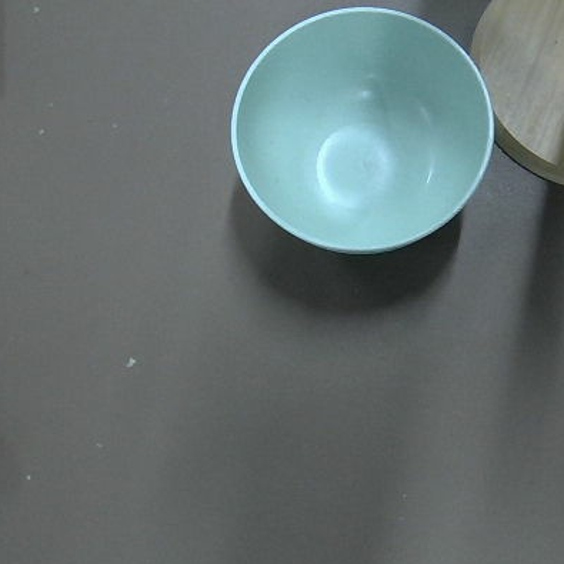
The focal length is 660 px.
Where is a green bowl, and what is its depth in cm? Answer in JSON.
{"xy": [361, 124], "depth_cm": 38.5}
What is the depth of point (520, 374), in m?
0.363
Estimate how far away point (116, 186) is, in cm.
39.7
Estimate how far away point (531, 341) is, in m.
0.366
